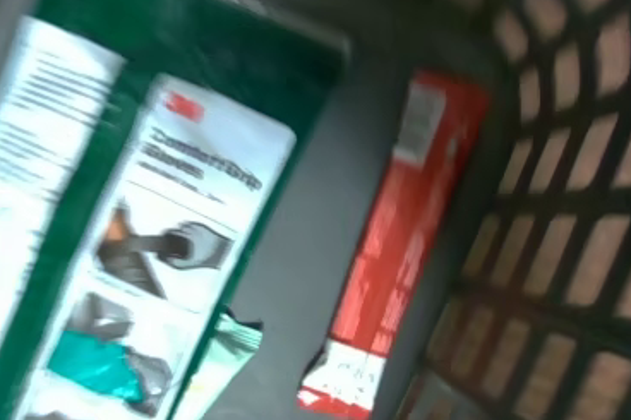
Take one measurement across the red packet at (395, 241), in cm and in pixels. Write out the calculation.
Real size: about 15.3 cm
Opposite edges: (332, 413), (454, 82)
Size in the image = sqrt((454 - 332)^2 + (413 - 82)^2) = 353 px
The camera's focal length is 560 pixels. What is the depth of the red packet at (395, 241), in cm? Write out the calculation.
Depth = focal length * real size / size in the image = 560 * 15.3 / 353 = 24.3 cm
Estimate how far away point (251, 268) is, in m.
0.25
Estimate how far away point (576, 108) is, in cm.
19.3
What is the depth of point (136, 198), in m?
0.23
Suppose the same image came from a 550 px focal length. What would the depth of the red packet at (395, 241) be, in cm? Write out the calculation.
Depth = focal length * real size / size in the image = 550 * 15.3 / 353 = 23.8 cm
